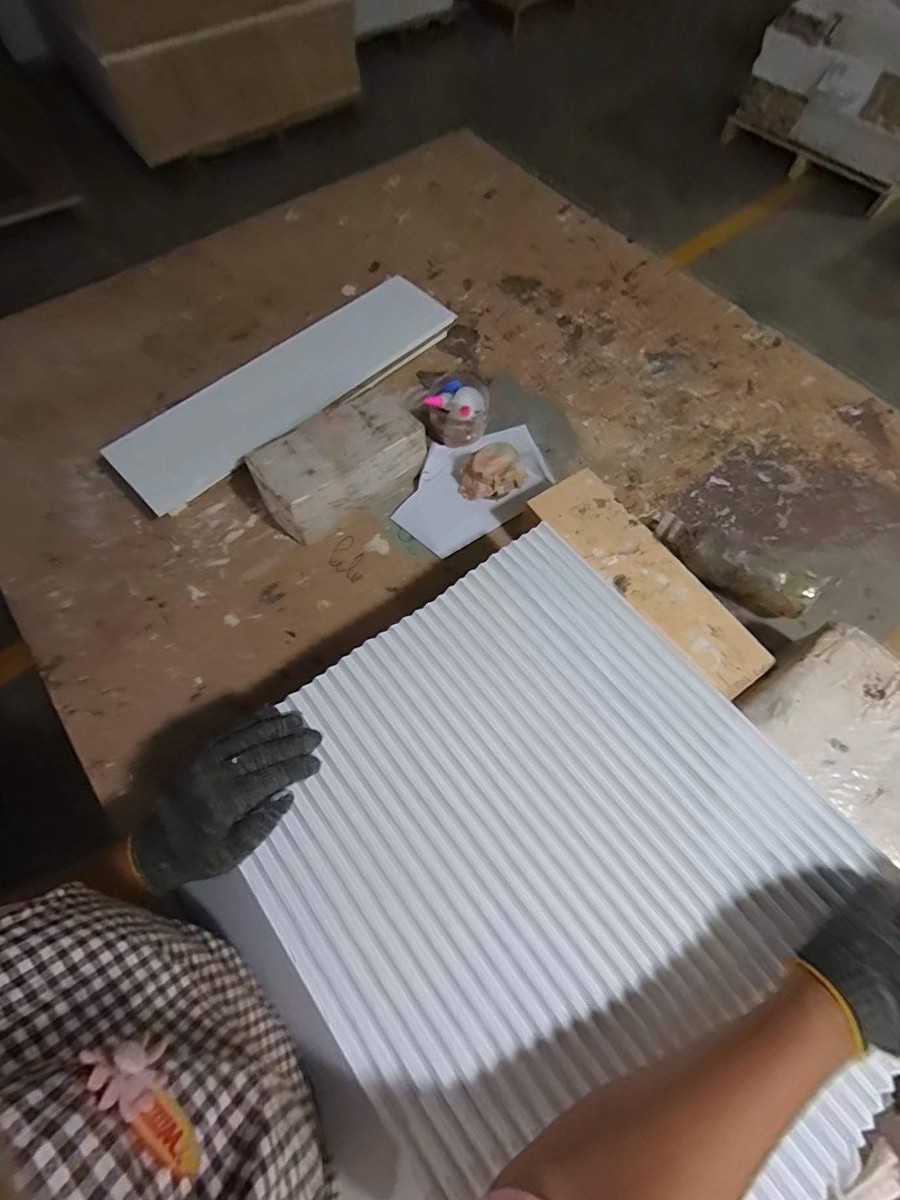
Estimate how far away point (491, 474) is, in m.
0.668
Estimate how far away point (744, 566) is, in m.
0.611
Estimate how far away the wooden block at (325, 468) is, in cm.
67.4
